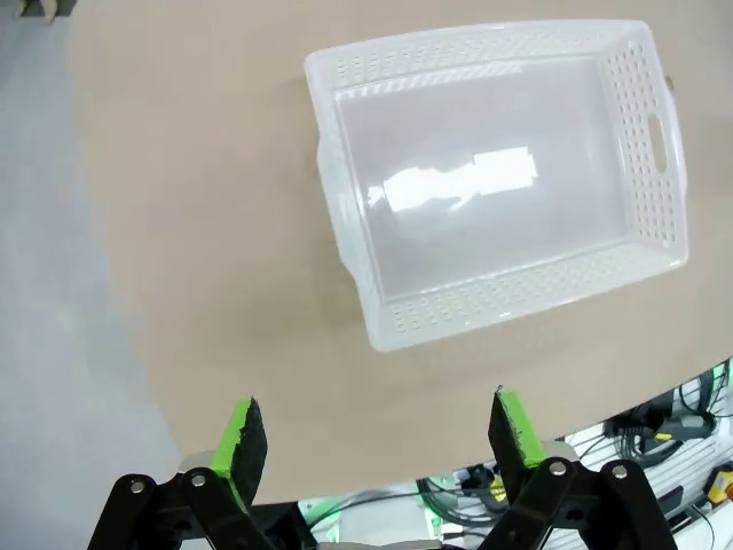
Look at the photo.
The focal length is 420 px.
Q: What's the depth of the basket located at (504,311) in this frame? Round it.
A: From the lens, the basket located at (504,311) is about 12 in away.
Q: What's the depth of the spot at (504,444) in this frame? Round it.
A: From the lens, the spot at (504,444) is about 5 in away.
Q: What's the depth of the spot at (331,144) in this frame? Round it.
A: From the lens, the spot at (331,144) is about 10 in away.
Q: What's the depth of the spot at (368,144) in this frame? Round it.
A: From the lens, the spot at (368,144) is about 13 in away.
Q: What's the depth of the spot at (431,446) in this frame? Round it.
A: From the lens, the spot at (431,446) is about 16 in away.
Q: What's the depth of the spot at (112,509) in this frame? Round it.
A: From the lens, the spot at (112,509) is about 3 in away.
